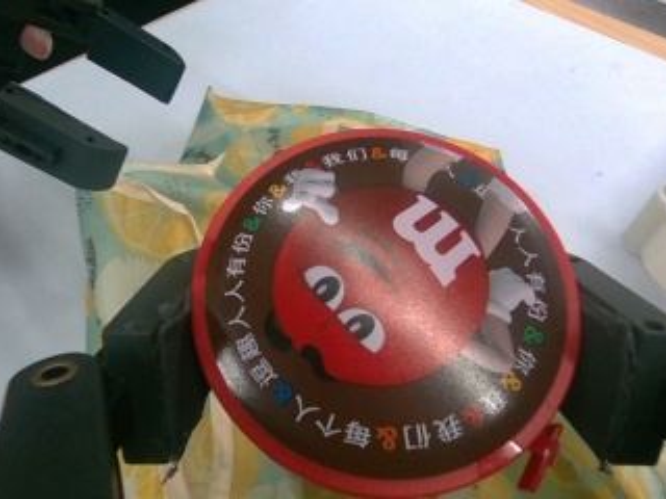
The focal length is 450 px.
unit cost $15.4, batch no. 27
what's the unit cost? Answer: $15.4
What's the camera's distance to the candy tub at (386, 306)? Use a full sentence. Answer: The camera depth at the candy tub at (386, 306) is 7.6 cm.
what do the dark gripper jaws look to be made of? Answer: black plastic, by the look of it
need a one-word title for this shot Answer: Candy
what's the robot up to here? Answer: Looks like it's gripping a round red and brown M&M's container over a lemon-print bag.
